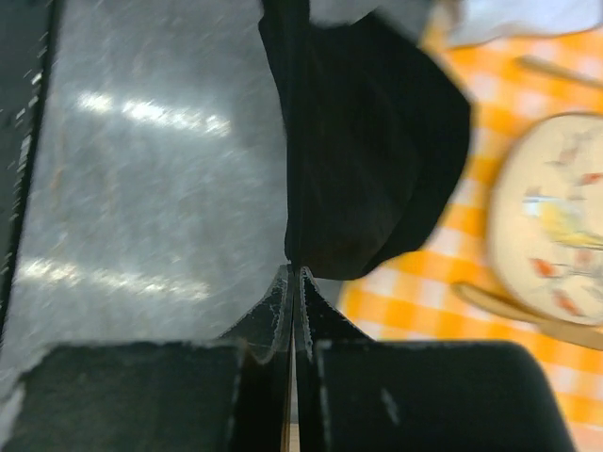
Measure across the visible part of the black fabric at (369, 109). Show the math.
True size ≈ 21.3 cm
Endpoints: (359, 21), (386, 258)
Apparent size = √((386 − 359)² + (258 − 21)²) = 239 px
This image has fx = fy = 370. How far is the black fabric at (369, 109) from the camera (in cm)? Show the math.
Depth = focal length × true size ÷ apparent size = 370 × 21.3 ÷ 239 = 33.0 cm
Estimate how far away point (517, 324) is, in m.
0.354
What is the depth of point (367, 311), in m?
0.330
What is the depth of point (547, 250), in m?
0.348
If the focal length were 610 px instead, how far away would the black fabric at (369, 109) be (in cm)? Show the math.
Depth = focal length × true size ÷ apparent size = 610 × 21.3 ÷ 239 = 54.4 cm
